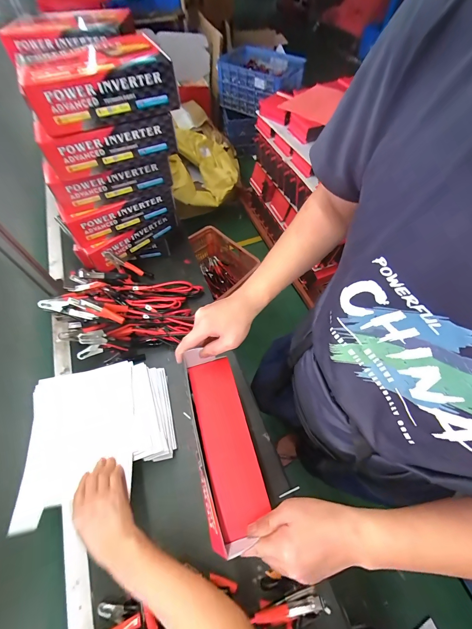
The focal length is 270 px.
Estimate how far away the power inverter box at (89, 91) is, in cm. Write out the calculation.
Endpoints: (25, 100), (173, 65)
Real size ≈ 30.6 cm
Apparent size = √((173 - 25)² + (100 - 65)²) = 152 px
Depth = focal length × real size / apparent size = 270 × 30.6 / 152 = 54.4 cm
